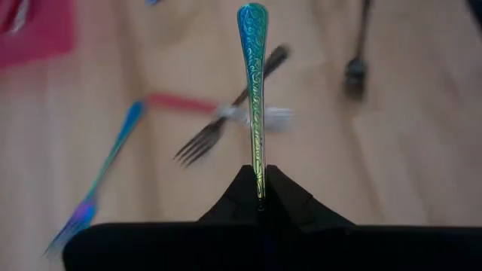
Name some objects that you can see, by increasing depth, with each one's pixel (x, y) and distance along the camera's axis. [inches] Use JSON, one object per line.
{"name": "dark metal fork", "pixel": [208, 137], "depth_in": 12.2}
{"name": "dark metal fork", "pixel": [356, 72], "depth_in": 12.4}
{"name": "pink plastic tray", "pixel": [47, 31], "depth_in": 14.2}

